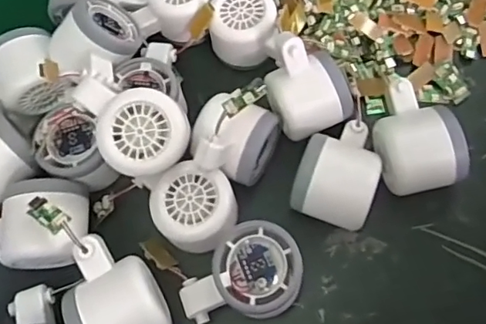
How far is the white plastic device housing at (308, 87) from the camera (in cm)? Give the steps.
Endpoints: (280, 33), (322, 131)
Physical span ≈ 8.2 cm
Span in the image = √((322 − 280)² + (131 − 33)²) = 107 px
Focal length ≈ 520 px
Depth = focal length × physical span ÷ span in the image = 520 × 8.2 ÷ 107 = 39.9 cm
